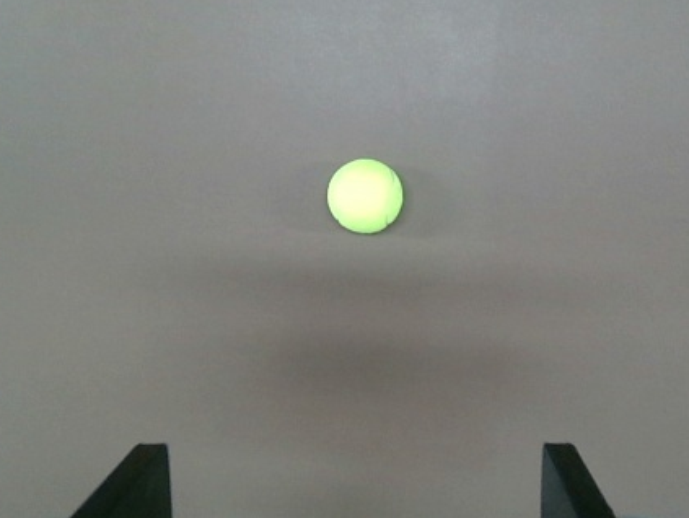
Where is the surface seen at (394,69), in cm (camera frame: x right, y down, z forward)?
(4.6, -17.3, 56.3)

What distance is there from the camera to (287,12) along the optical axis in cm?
56.3

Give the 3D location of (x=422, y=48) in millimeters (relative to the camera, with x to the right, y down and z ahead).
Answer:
(71, -191, 556)

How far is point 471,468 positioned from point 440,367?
109mm

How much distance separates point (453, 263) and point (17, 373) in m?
0.446

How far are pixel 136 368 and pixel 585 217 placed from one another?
45.9cm

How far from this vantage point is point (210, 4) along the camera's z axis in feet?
1.864

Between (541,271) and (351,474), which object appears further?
(351,474)

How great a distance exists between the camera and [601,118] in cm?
55.2

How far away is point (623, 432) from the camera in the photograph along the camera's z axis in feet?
1.999

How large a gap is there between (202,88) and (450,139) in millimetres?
233

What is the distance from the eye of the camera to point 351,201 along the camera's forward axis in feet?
1.780

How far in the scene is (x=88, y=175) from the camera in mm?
613

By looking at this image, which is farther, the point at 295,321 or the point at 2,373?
the point at 2,373

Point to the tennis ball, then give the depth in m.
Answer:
(364,197), 0.540 m

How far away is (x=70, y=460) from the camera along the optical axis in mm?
674

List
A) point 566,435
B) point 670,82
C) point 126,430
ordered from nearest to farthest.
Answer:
point 670,82 → point 566,435 → point 126,430

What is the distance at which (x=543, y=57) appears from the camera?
54.7 centimetres
